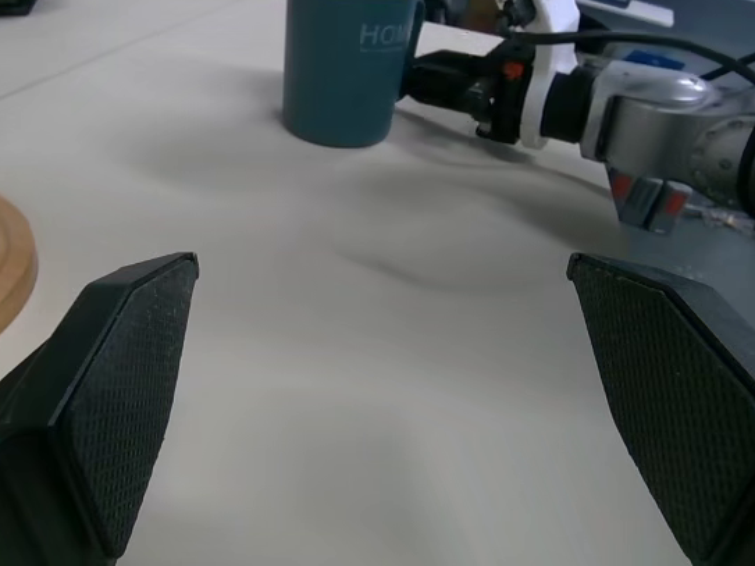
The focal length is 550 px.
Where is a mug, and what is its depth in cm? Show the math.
Position in the image: (342, 60)
Edge pixels: (285, 52), (407, 64)
Size in the image = sqrt((407 - 285)^2 + (64 - 52)^2) = 123 px
Physical size: about 7.6 cm
Distance = focal length * physical size / size in the image = 550 * 7.6 / 123 = 34.0 cm
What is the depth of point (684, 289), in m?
0.075
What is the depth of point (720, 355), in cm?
6.5
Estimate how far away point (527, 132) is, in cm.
35.4
